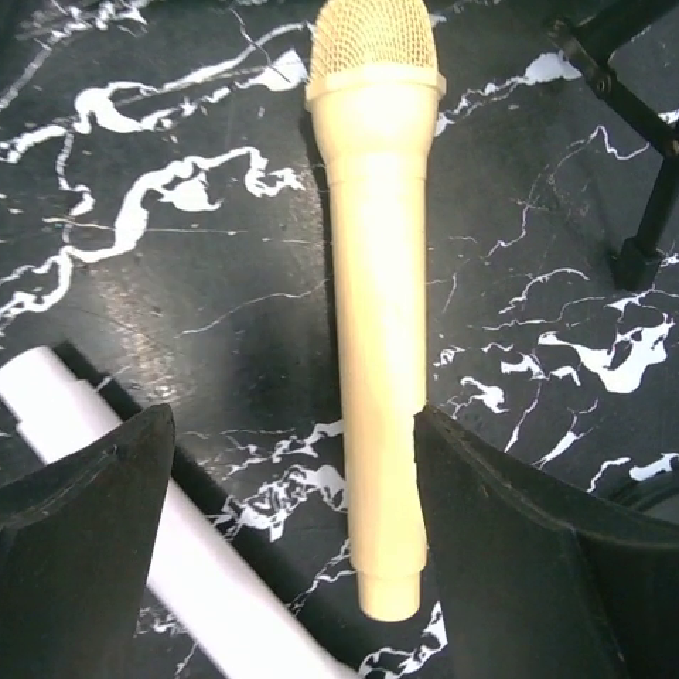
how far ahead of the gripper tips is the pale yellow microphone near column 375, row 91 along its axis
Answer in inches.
3.8 inches.

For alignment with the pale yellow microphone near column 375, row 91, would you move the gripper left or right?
Right.

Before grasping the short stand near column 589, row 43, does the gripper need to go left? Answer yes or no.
No.

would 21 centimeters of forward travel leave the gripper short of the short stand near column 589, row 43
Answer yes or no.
No.

